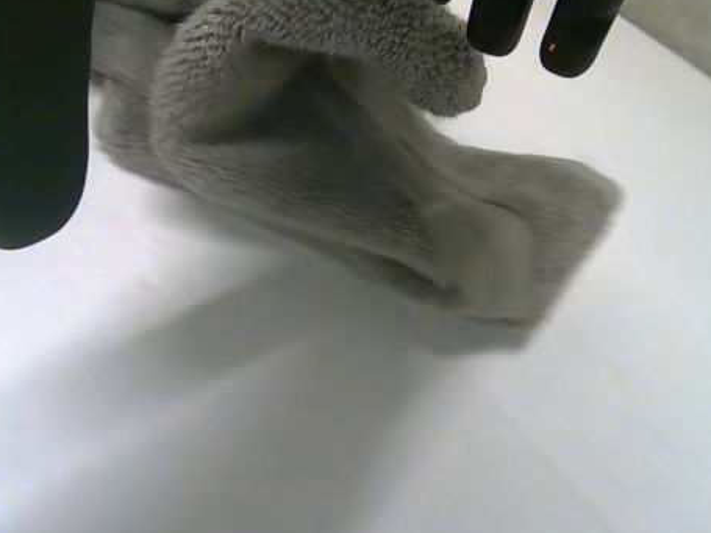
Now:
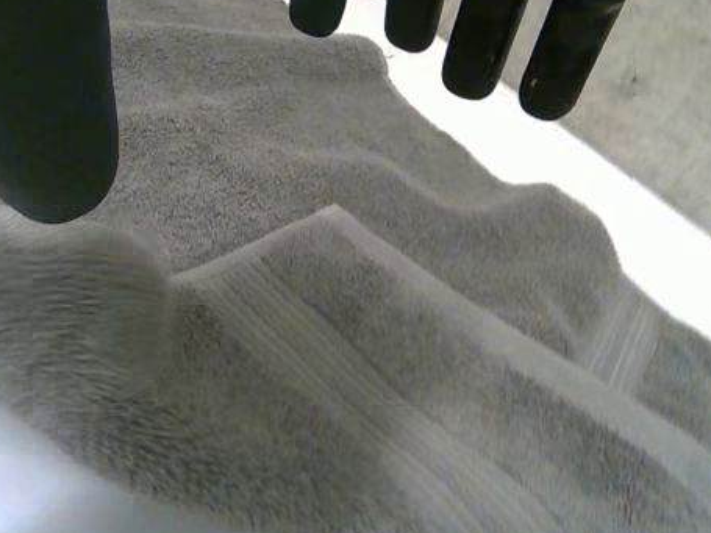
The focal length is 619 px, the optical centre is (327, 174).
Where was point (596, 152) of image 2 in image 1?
out of view
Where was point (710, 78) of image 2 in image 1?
out of view
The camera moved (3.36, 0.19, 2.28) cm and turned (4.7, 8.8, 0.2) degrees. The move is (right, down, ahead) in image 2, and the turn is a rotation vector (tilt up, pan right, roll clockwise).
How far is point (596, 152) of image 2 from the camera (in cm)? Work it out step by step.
Match in image 1: out of view, so can't triangulate
Depth ~ 63.4 cm
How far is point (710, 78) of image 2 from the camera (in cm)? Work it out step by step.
Match in image 1: out of view, so can't triangulate
Depth ~ 56.9 cm
